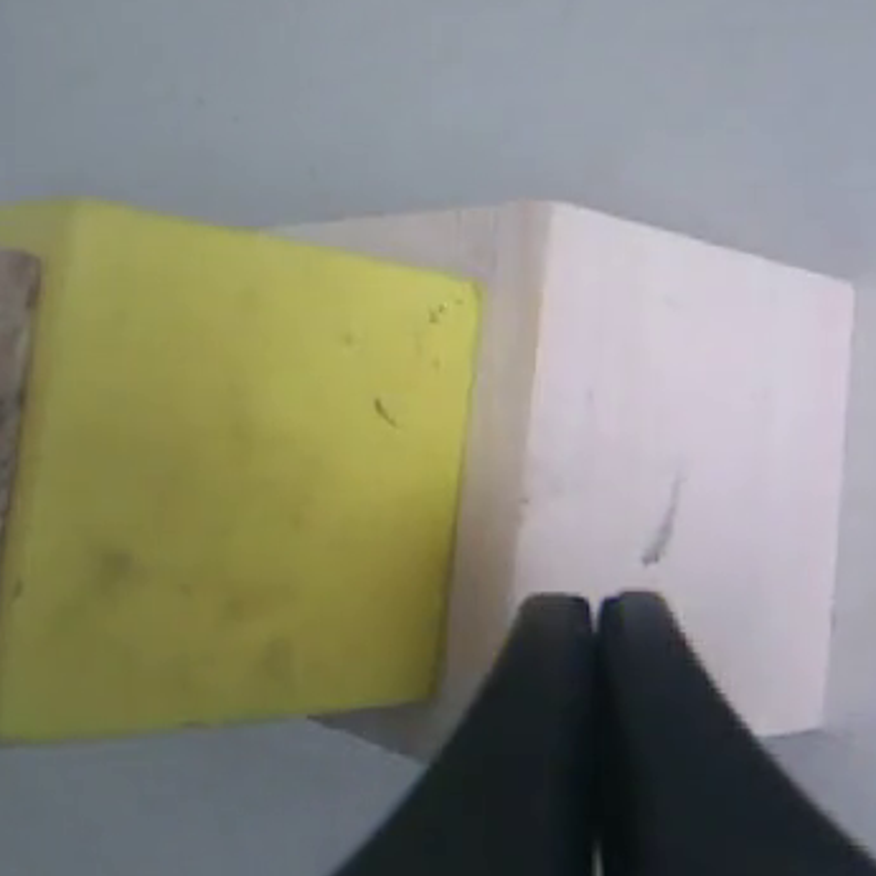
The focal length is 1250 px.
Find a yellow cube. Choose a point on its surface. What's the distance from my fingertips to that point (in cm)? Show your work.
Where the fingertips would meet: pixel (595, 692), depth ~ 12.0 cm
Yellow cube: pixel (232, 539), depth ~ 14.7 cm
Forward = object depth - fingertip depth = 14.7 - 12.0 = 2.7 cm
Right of the fingertips ~ -4.2 cm
Down from the fingertips ~ -1.0 cm
Total distance = sqrt(forward**2 + right**2 + down**2) = sqrt(2.7**2 + (-4.2)**2 + (-1.0)**2) = 5.1 cm
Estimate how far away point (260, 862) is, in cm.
33.4
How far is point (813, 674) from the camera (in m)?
0.215
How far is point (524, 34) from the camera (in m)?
0.293
